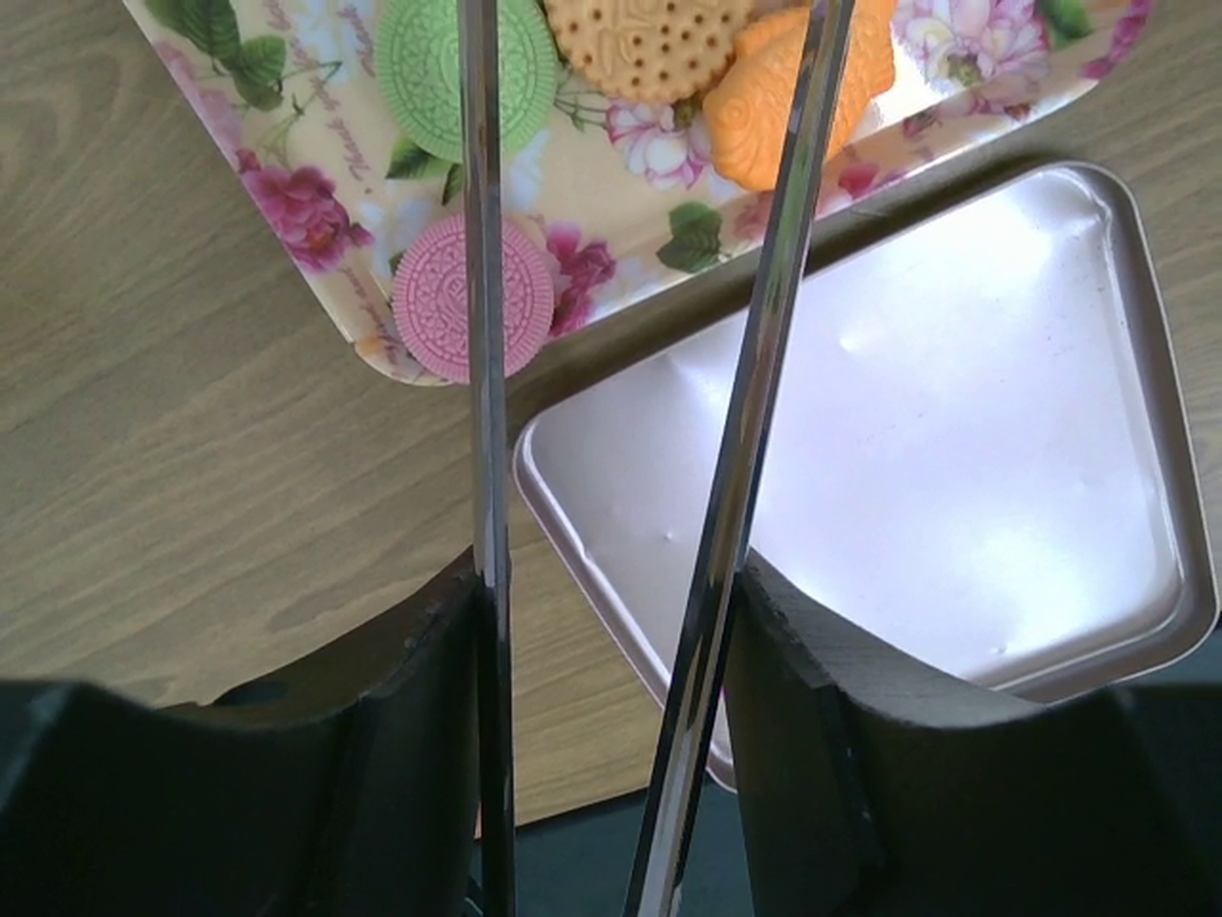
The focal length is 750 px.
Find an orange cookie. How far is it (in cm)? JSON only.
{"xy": [642, 48], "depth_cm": 17.3}
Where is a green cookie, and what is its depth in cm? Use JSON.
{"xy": [417, 33], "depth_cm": 17.5}
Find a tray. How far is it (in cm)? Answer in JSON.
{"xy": [978, 488], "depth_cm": 23.9}
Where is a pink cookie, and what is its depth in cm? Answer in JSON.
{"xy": [430, 277], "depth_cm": 19.9}
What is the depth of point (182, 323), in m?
0.222
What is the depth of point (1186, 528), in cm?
24.3
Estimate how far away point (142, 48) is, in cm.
18.8
